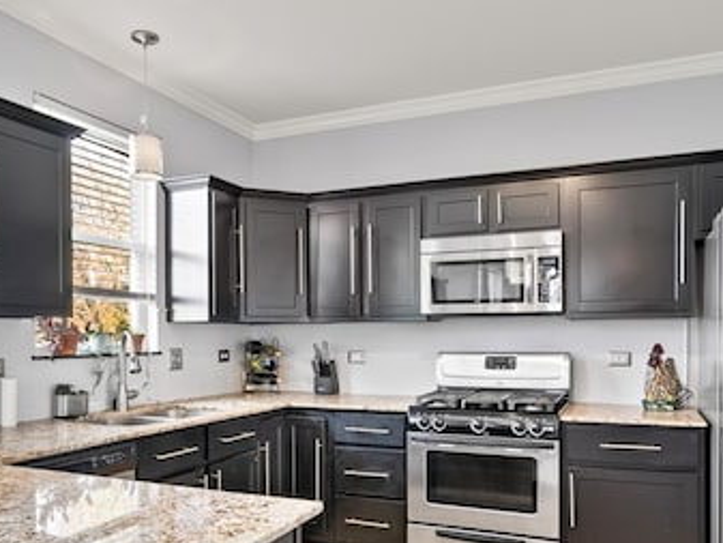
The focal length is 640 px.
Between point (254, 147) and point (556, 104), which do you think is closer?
point (556, 104)

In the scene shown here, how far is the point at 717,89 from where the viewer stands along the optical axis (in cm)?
378

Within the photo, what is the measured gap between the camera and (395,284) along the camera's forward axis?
402cm

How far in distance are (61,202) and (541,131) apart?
2.82m

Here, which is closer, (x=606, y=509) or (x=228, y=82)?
(x=606, y=509)

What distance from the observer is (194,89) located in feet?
13.6

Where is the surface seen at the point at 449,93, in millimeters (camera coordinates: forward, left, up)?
(4295, -566, 1127)

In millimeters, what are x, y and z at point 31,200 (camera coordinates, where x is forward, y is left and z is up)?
(2677, 1348, 279)

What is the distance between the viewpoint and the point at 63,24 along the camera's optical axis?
3.27 meters

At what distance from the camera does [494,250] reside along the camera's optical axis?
12.4ft

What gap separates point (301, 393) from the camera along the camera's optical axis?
14.6ft

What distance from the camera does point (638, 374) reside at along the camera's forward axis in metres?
3.73

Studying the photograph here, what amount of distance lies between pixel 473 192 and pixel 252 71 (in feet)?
4.83

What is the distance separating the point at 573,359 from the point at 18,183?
307cm

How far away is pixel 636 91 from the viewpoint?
3941 millimetres

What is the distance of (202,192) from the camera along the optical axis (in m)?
3.94

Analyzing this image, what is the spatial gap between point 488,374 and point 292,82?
7.08 feet

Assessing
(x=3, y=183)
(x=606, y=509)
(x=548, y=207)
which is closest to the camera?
(x=3, y=183)

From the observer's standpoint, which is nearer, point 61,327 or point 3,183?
point 3,183

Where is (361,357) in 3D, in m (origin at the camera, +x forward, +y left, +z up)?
(4.42, 0.00, -0.60)

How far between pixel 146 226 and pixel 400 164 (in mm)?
1721

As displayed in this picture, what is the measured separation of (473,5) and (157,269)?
226 cm

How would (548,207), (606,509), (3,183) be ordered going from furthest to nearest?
(548,207) → (606,509) → (3,183)
